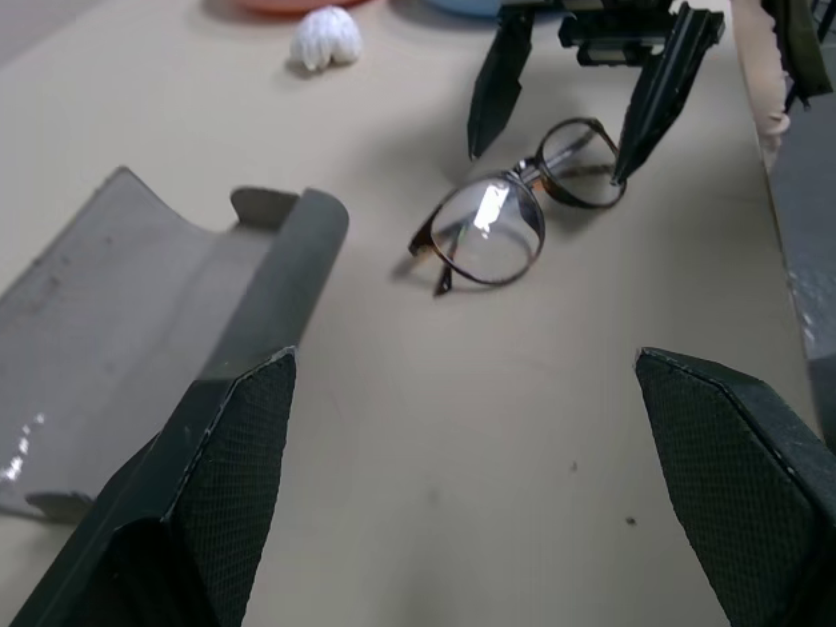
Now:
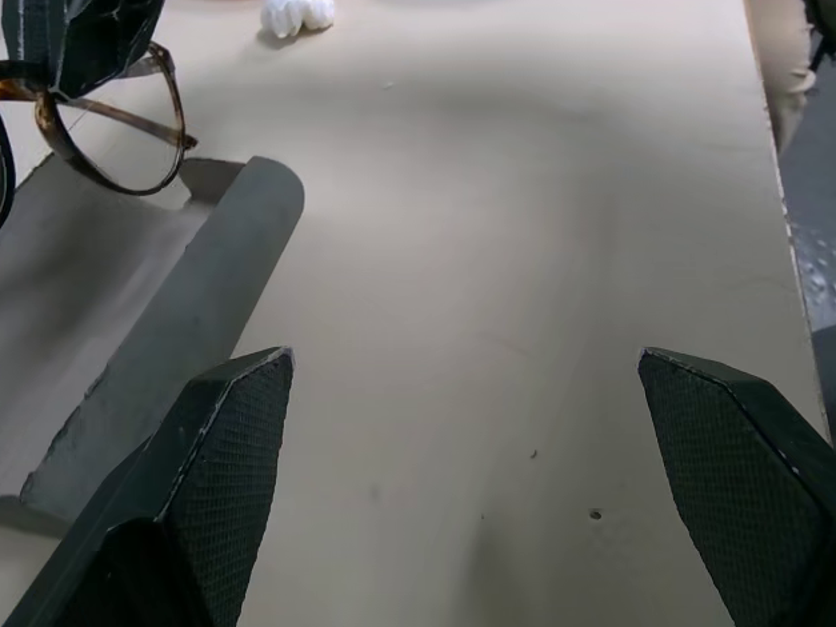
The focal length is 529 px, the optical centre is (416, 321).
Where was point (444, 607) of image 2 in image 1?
[503, 599]
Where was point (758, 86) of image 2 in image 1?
[754, 143]
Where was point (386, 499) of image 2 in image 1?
[444, 505]
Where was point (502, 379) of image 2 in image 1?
[541, 401]
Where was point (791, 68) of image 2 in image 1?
[769, 112]
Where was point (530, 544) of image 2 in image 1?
[574, 546]
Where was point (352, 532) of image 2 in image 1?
[417, 534]
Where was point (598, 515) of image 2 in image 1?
[632, 521]
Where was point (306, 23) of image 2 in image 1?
[334, 56]
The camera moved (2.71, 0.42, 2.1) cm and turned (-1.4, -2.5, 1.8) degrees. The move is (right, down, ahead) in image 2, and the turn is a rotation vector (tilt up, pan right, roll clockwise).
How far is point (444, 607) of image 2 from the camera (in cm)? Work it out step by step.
Same point in image 1: (503, 599)
Lens distortion: small
Without the rotation = (503, 599) rotated by (1.4, 2.5, -1.8) degrees = (534, 582)
Disparity in x = 534 - 444 = 90 px
Pixels from centre = 534 - 416 = 118 px
Depth = (focal length * move right - pixels from centre * move ahead) / disparity = (529 * 2.71 - 118 * 2.1) / 90 = (1433.59 - 247.8) / 90 = 1185.79 / 90 = 13.2 cm
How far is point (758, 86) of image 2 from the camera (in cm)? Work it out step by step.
Same point in image 1: (754, 143)
Lens distortion: small
Without the rotation = (754, 143) rotated by (1.4, 2.5, -1.8) degrees = (784, 112)
Disparity in x = 784 - 758 = 26 px
Pixels from centre = 784 - 416 = 368 px
Depth = (focal length * move right - pixels from centre * move ahead) / disparity = (529 * 2.71 - 368 * 2.1) / 26 = (1433.59 - 772.8) / 26 = 660.79 / 26 = 25.4 cm
